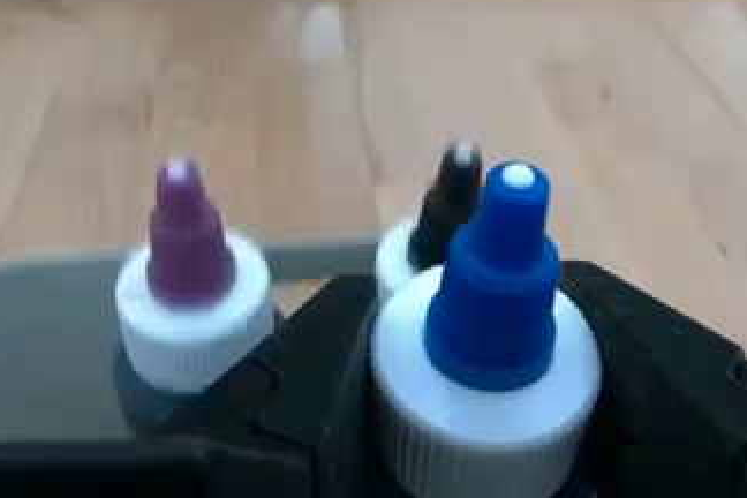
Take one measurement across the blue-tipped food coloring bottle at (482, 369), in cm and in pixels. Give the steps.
Real span ~ 2.6 cm
Edges: (371, 363), (599, 376)
Apparent span = sqrt((599 - 371)**2 + (376 - 363)**2) = 228 px
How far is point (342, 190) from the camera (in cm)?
30.5
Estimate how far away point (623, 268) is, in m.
0.28
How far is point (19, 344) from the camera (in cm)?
15.7
